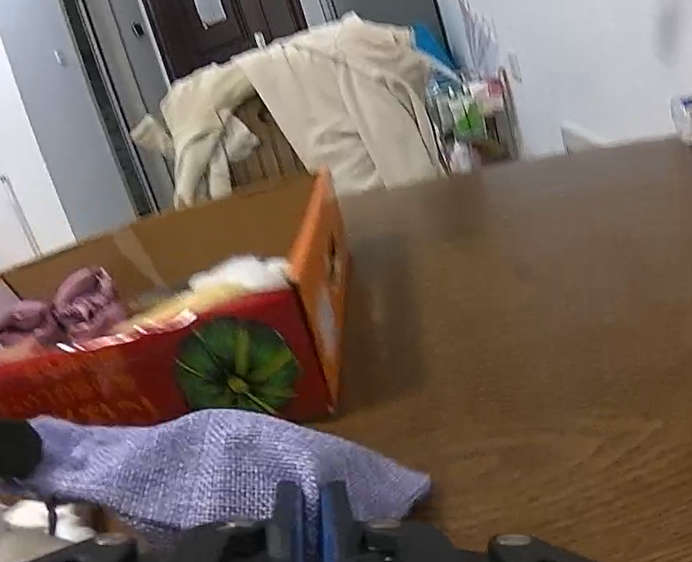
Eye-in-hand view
What depth would a depth sensor at the camera report for the box located at (x=115, y=378) in millimetres?

about 260 mm

